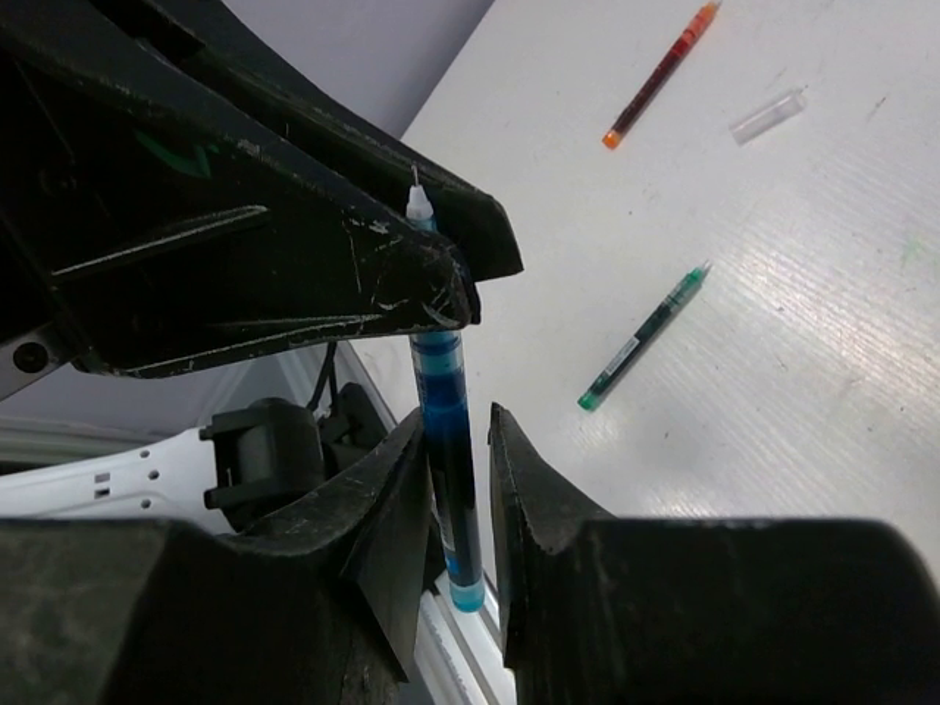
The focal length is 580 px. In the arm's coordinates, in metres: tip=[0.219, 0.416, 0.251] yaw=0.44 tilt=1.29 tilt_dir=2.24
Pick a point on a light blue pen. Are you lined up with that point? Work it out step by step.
Light blue pen: pixel (435, 353)
Going straight down, the gripper lands at: (740, 489)
Offset right in the image: about 0.024 m, ignoring height (the point only appears left of the landing spot because of the viewpoint)
Offset up in the image: about 0.004 m
Image right, in the arm's axes = (cos(yaw), sin(yaw)) = (cos(0.44), sin(0.44)) = (0.905, 0.426)
Image up, in the arm's axes = (-sin(yaw), cos(yaw)) = (-0.426, 0.905)
Move = offset right * image right + offset up * image up = 0.024 * (0.905, 0.426) + 0.004 * (-0.426, 0.905) = (0.020, 0.014) m
New position = tip + move = (0.219, 0.416) + (0.020, 0.014) = (0.239, 0.430) m
Distance to move = sqrt(0.020^2 + 0.014^2) = 0.024 m
Lined up (within 0.02 m)? 0.024 >= 0.02, so no
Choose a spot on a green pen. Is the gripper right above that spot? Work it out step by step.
Green pen: pixel (691, 285)
Going straight down, the gripper lands at: (740, 489)
Offset right in the image: about -0.010 m
Offset up in the image: about 0.126 m
Image right, in the arm's axes = (cos(yaw), sin(yaw)) = (cos(0.44), sin(0.44)) = (0.905, 0.426)
Image up, in the arm's axes = (-sin(yaw), cos(yaw)) = (-0.426, 0.905)
Move = offset right * image right + offset up * image up = -0.010 * (0.905, 0.426) + 0.126 * (-0.426, 0.905) = (-0.063, 0.110) m
New position = tip + move = (0.219, 0.416) + (-0.063, 0.110) = (0.156, 0.526) m
Distance to move = sqrt((-0.063)^2 + 0.110^2) = 0.127 m
Lined up (within 0.02 m)? 0.127 >= 0.02, so no
